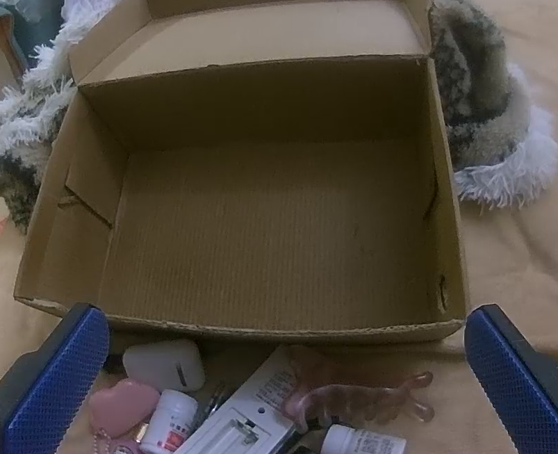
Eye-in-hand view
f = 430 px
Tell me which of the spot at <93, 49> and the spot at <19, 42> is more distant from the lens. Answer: The spot at <19, 42> is more distant.
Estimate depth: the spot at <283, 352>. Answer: Depth: 28.3 cm.
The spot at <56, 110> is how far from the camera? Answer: The spot at <56, 110> sits about 37.8 cm away.
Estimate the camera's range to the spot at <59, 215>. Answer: I'd say 29.7 cm.
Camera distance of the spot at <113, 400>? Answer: Roughly 26.2 cm from the viewpoint.
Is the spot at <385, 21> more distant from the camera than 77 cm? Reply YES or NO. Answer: NO
